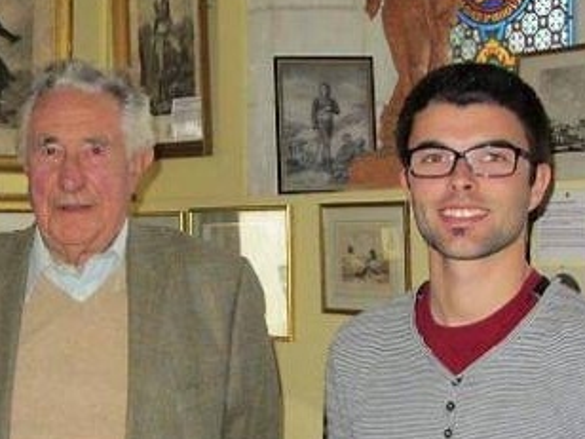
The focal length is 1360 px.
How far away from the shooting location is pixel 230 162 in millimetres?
3802

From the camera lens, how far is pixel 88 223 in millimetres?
2221

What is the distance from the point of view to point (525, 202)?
1.69 m

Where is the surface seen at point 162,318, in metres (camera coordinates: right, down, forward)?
(-0.21, 0.16, 2.24)

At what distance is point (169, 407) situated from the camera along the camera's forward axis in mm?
2205

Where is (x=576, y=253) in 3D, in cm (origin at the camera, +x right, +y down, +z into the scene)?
(55, 7, 264)

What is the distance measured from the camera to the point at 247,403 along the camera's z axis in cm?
237

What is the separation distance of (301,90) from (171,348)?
1570mm

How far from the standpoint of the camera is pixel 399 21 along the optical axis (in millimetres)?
3353

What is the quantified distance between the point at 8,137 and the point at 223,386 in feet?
4.78

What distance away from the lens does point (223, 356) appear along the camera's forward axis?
2305 mm

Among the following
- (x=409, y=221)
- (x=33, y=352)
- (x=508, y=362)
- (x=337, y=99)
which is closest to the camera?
(x=508, y=362)

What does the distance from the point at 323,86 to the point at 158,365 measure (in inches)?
64.1

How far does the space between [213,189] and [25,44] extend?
0.66 m

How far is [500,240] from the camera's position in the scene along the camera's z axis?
5.45 ft

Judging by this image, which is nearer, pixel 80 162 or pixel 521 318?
pixel 521 318

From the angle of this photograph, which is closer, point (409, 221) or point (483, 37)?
point (409, 221)

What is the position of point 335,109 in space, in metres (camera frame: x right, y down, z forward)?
(0.12, -0.30, 3.68)

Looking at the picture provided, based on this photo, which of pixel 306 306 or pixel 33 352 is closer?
pixel 33 352

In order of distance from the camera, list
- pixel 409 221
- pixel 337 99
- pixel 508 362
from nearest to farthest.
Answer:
pixel 508 362
pixel 409 221
pixel 337 99

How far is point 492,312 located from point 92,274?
82 cm

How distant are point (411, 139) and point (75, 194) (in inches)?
27.3

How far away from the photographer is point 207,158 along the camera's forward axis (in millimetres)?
3884
